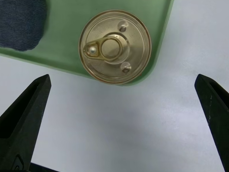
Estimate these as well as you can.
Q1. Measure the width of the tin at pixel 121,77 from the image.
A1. 6.9 cm

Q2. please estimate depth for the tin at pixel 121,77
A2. The depth is 18.2 cm.

